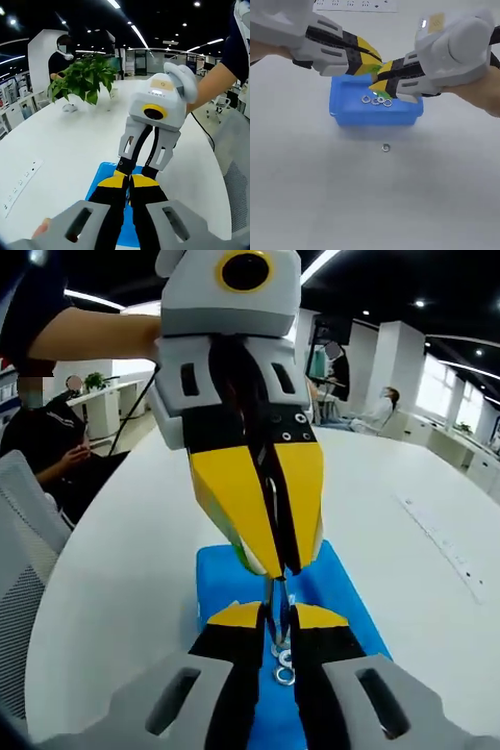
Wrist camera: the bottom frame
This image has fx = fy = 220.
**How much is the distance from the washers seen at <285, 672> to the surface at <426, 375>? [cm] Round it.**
Roughly 546 cm.

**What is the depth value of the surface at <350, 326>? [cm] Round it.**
Roughly 120 cm.

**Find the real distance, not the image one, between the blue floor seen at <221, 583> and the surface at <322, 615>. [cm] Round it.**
Roughly 13 cm.

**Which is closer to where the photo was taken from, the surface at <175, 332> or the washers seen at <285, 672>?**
The surface at <175, 332>.

